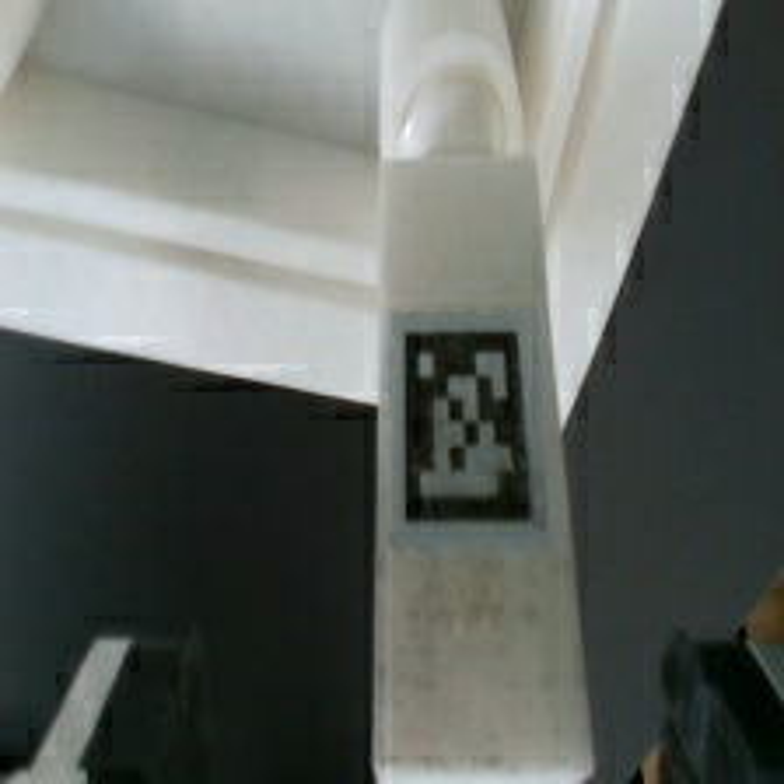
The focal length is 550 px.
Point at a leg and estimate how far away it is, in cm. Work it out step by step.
Pixel: (467, 421)
Opposite edges: (379, 463), (561, 463)
Apparent size = 561 - 379 = 182 px
Real size ~ 3.0 cm
Distance from the camera = focal length * real size / apparent size = 550 * 3.0 / 182 = 9.1 cm
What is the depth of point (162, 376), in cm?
19.3
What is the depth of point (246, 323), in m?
0.147
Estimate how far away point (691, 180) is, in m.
0.164
